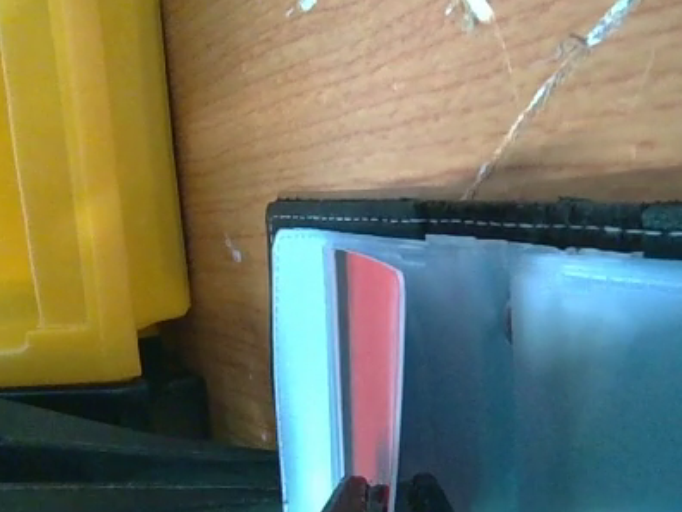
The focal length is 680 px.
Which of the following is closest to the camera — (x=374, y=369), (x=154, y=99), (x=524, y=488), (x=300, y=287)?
(x=524, y=488)

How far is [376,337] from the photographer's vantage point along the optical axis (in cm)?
11.6

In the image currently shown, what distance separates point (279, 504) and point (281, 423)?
0.02m

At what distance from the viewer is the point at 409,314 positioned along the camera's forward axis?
0.11 m

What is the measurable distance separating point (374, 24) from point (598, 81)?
0.158 feet

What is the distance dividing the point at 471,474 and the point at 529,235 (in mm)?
39

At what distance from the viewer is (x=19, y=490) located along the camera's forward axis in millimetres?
133

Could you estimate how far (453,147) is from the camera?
10.1cm

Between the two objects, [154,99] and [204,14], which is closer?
[204,14]

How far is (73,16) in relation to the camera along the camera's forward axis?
170 mm

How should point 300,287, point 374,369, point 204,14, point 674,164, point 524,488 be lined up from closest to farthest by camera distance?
point 674,164 → point 524,488 → point 374,369 → point 300,287 → point 204,14

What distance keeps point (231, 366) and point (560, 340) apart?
131mm

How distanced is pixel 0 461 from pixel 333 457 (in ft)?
0.25

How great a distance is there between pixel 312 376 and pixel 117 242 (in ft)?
0.24

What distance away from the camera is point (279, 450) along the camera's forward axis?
151 mm

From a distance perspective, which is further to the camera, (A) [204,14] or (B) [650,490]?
(A) [204,14]

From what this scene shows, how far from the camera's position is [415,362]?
4.24 inches

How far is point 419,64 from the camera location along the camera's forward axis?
0.10m

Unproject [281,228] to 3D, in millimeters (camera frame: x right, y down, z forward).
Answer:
(-13, -6, 147)

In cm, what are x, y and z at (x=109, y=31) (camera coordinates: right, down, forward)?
(-6.1, -5.9, 18.4)

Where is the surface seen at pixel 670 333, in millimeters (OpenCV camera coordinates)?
(35, 8, 69)

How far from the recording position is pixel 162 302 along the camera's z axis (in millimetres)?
202

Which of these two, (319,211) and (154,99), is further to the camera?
(154,99)
